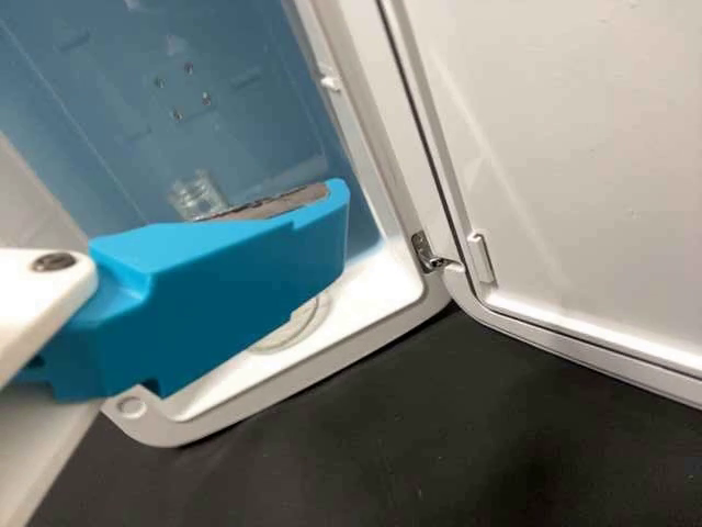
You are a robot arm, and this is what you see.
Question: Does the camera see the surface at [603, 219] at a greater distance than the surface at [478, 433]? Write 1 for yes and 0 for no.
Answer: 0

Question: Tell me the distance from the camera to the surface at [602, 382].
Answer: ~0.268 metres

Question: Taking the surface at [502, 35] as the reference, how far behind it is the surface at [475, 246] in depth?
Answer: ~0.095 metres

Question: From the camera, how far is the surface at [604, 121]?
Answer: ~0.182 metres

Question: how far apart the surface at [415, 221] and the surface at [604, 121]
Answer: ~0.153 metres

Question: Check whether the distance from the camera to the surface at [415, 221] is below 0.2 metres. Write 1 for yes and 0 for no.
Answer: 0

